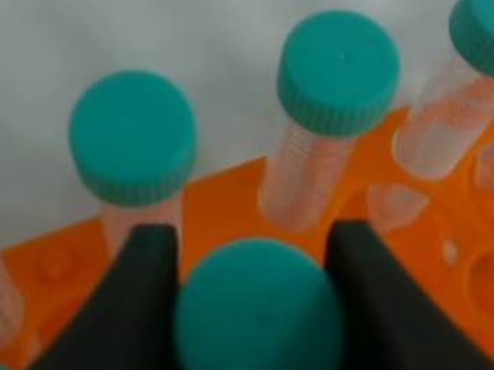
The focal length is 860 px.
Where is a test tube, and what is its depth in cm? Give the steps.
Location: (132, 133)
Opposite edges: (78, 174), (194, 141)
Span in pixels = √((194 − 78)² + (174 − 141)²) = 121 px
True span ≈ 1.9 cm
Distance = focal length × true span ÷ span in pixels = 860 × 1.9 ÷ 121 = 13.5 cm
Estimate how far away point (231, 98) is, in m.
0.264
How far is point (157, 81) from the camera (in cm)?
13.9
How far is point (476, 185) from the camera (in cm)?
22.5
